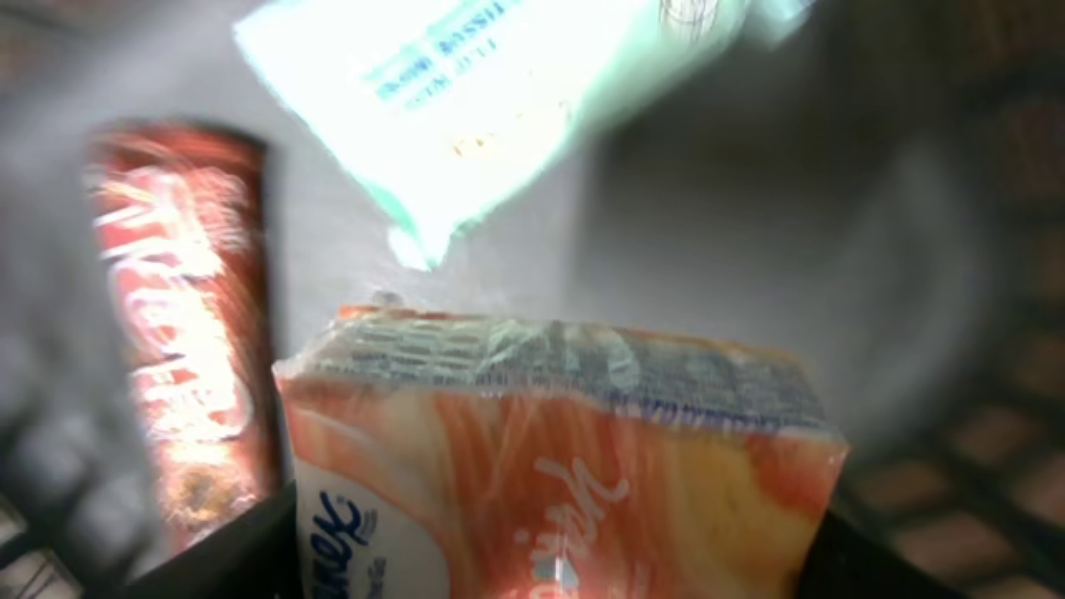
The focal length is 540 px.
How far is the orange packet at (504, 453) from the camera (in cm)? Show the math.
True span ≈ 6.7 cm
Endpoints: (295, 453), (844, 453)
Span in the image = 844 - 295 = 549 px
Depth = focal length * true span / span in the image = 540 * 6.7 / 549 = 6.6 cm
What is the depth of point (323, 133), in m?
0.152
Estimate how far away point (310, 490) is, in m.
0.069
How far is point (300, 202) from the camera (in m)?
0.175
